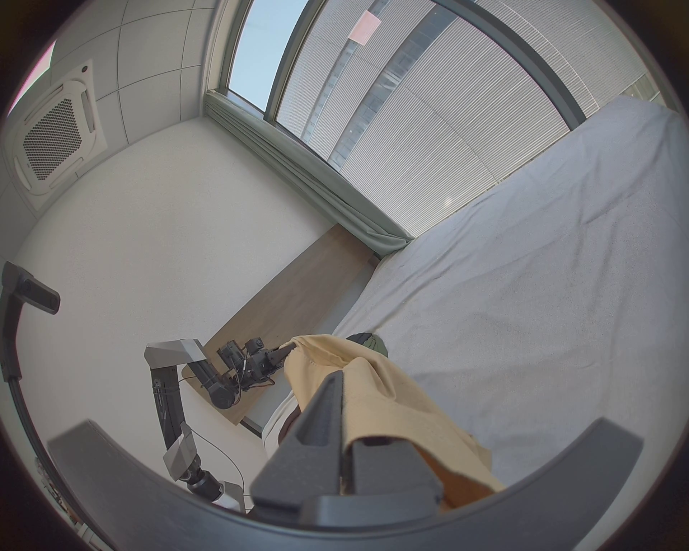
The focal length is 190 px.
Question: Camera-to-pixel x=253, y=266 range?
Answer: 1090 mm

Question: Is pixel x=362, y=257 located more distant from the camera compared to pixel x=483, y=173? Yes or no?
Answer: Yes

Question: how much behind pixel x=399, y=346 is pixel x=247, y=217
Answer: 673 mm

Question: Roughly how far is pixel x=253, y=266 from pixel x=310, y=208 in the actual scene?
Answer: 665 mm

Question: In this picture, how far from the camera is pixel x=282, y=151?
Answer: 1238 mm

Question: Give the depth of pixel x=310, y=208 relative to the camera.
Answer: 1439 mm

Question: how far away is pixel x=483, y=173 from pixel x=282, y=151
Answer: 1388 mm

